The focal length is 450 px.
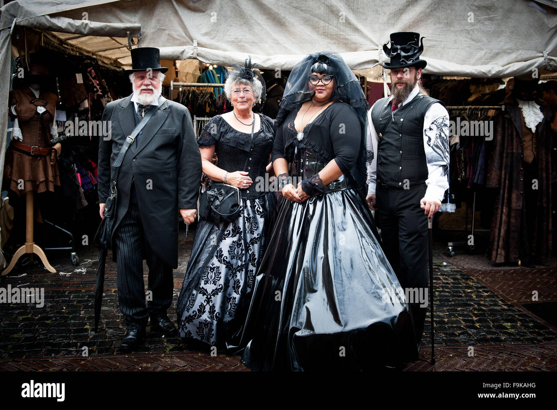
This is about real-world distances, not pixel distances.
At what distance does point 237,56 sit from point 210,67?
245 cm

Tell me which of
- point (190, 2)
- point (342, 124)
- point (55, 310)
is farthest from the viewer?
point (190, 2)

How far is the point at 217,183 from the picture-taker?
356 centimetres

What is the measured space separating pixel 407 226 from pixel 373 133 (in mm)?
822

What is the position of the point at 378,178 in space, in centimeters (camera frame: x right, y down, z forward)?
(79, -21, 355)

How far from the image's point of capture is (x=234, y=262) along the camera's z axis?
3428 millimetres

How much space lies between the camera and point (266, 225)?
11.8ft

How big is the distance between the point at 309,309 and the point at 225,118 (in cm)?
167

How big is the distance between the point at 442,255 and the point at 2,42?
19.8 feet

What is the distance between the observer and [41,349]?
3428 millimetres

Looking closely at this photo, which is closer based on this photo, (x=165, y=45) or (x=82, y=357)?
(x=82, y=357)

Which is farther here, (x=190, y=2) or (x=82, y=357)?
(x=190, y=2)

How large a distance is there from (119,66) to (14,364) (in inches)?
250

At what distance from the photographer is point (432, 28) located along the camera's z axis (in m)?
5.23

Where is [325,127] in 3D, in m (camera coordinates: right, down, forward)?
(0.33, -0.55, 3.19)

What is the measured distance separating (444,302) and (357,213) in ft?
6.55

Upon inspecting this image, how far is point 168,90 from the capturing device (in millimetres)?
7832

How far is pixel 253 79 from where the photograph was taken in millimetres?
3576

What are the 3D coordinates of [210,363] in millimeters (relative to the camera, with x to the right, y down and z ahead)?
(-483, 1128, 3215)

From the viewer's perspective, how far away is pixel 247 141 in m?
3.51

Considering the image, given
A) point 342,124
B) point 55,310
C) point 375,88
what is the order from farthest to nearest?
point 375,88
point 55,310
point 342,124

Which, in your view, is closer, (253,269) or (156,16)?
(253,269)

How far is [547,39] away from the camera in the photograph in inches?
210
